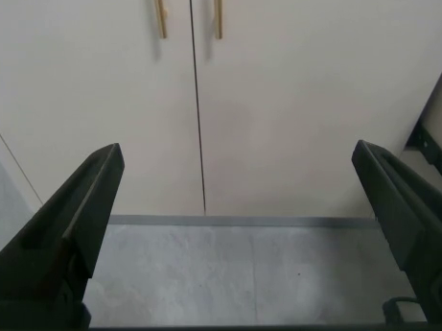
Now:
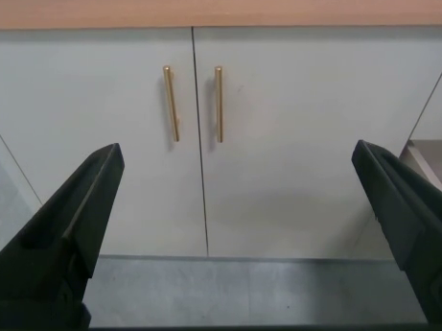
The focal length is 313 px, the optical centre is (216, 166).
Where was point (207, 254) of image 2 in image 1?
[204, 213]
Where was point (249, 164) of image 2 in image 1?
[255, 80]
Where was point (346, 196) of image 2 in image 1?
[372, 128]
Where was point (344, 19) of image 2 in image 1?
out of view
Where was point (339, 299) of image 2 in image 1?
[358, 265]
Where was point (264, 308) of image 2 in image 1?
[270, 275]
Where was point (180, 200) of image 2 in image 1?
[171, 136]
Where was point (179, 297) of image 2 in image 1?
[172, 264]
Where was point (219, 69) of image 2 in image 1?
out of view
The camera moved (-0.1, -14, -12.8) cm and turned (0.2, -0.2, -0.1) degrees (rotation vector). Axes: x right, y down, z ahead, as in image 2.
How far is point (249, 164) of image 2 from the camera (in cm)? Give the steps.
Same point in image 1: (255, 80)
Lens distortion: small
Without the rotation = (255, 80) rotated by (-0.2, 0.2, 0.1) degrees = (256, 81)
Parallax in y = 81 − 164 = -83 px
Pixels from centre = 81 − 166 = -85 px
Depth = (focal length × move down − pixels from centre × move ahead) / parallax = (313 × (-14) − (-85) × (-12.8)) / (-83) = (-4382 − 1088) / (-83) = -5470 / (-83) = 65.9 cm
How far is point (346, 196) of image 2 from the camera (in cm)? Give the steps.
Same point in image 1: (372, 128)
Lens distortion: small
Without the rotation = (372, 128) rotated by (-0.2, 0.2, 0.1) degrees = (373, 129)
Parallax in y = 129 − 196 = -67 px
Pixels from centre = 129 − 166 = -37 px
Depth = (focal length × move down − pixels from centre × move ahead) / parallax = (313 × (-14) − (-37) × (-12.8)) / (-67) = (-4382 − 473.6) / (-67) = -4855.6 / (-67) = 72.5 cm
